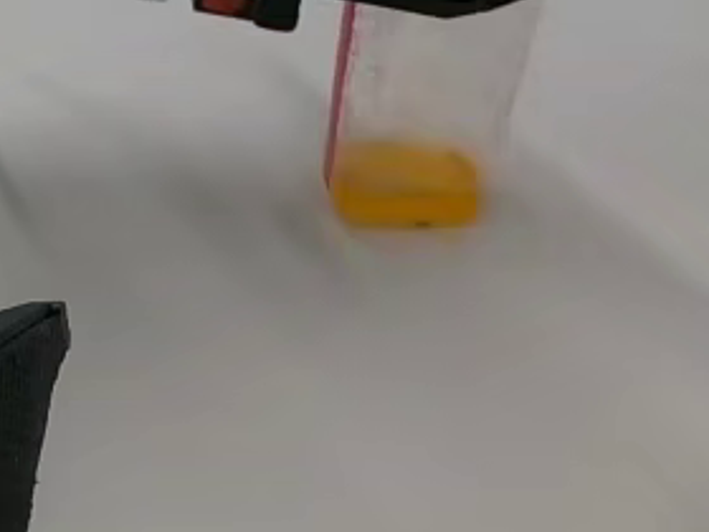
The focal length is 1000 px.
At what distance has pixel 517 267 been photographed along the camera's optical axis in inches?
13.59

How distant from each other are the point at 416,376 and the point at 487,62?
0.11 meters

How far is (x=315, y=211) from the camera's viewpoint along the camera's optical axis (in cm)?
36.1

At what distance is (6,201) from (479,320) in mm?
171

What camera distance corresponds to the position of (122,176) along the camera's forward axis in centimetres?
36.9

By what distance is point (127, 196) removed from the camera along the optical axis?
35.9cm

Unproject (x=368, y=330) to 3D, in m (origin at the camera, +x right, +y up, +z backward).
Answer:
(0.004, -0.020, -0.313)

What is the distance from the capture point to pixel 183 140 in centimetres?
39.3

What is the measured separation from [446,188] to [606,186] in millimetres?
66

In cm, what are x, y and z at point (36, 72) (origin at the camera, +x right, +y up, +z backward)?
(-13.9, 8.5, -42.7)

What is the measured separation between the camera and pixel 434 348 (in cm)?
31.0

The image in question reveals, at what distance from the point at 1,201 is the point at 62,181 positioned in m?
0.02

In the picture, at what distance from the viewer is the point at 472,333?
1.039 ft

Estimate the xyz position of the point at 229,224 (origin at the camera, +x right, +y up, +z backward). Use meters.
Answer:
(-0.045, 0.015, -0.351)

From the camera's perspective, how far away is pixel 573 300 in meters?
0.33

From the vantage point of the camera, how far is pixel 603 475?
0.899ft
